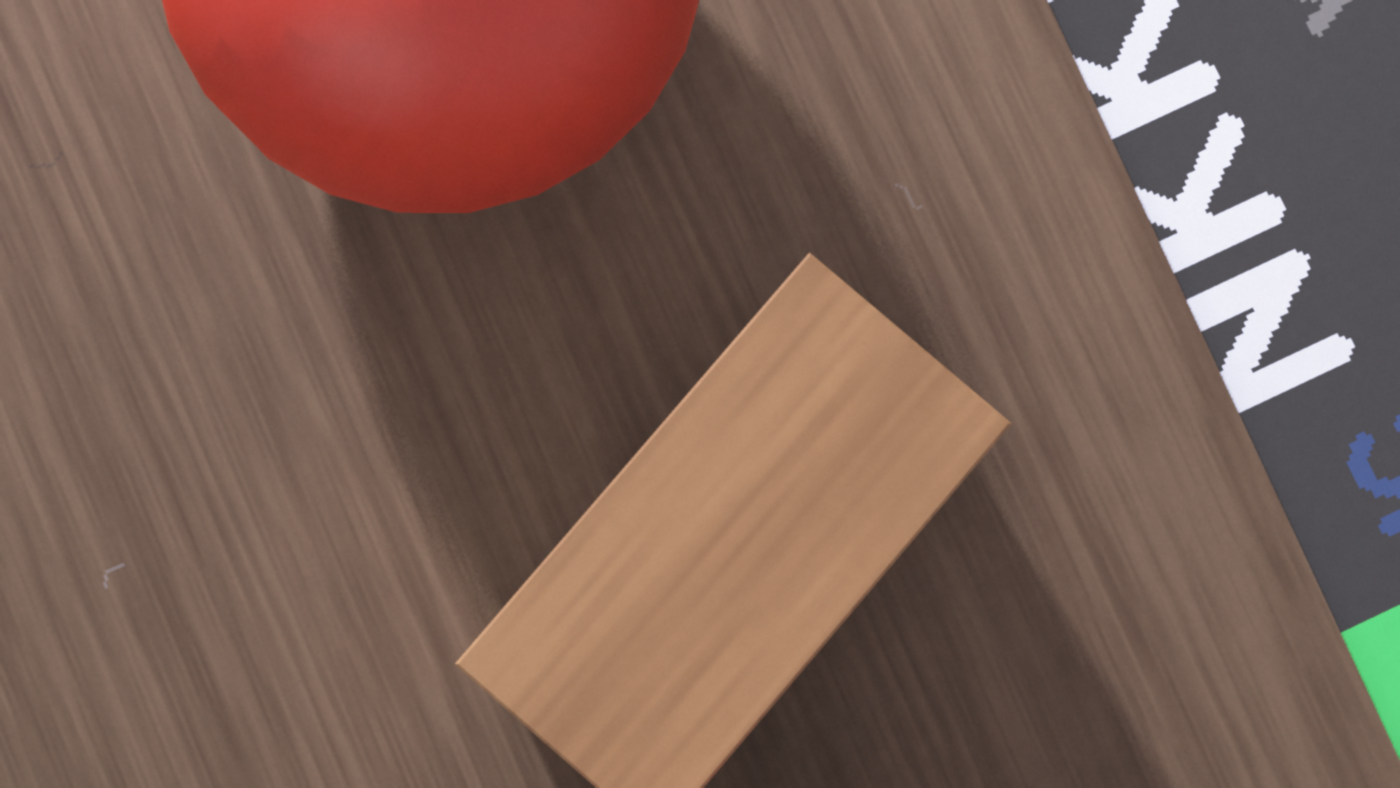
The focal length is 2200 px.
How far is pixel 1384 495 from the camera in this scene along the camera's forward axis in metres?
0.29

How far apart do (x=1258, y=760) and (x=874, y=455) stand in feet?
0.26

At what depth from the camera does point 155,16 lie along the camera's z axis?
11.73 inches

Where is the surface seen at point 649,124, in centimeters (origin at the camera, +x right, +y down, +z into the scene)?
(-0.7, -3.6, 29.7)

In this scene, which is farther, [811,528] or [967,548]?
[967,548]

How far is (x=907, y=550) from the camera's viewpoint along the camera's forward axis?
0.955 ft

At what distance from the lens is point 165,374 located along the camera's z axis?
0.29m

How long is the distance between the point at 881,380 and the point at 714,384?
0.02m

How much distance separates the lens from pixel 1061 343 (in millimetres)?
294

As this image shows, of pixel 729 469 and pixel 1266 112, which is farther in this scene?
pixel 1266 112

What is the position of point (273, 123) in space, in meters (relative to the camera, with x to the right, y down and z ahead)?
(-0.049, -0.031, 0.252)

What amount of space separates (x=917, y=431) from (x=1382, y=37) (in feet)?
0.33

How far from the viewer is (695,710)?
9.64 inches

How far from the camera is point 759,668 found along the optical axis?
0.24 m

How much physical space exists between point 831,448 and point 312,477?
80mm

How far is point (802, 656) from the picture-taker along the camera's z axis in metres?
0.24

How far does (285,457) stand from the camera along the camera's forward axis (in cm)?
29.2

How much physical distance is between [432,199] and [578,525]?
0.04 meters

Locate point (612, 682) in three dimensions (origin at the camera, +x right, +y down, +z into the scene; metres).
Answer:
(-0.010, 0.032, 0.245)

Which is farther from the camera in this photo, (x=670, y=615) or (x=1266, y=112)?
(x=1266, y=112)

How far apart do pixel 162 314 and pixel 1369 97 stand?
0.545 ft
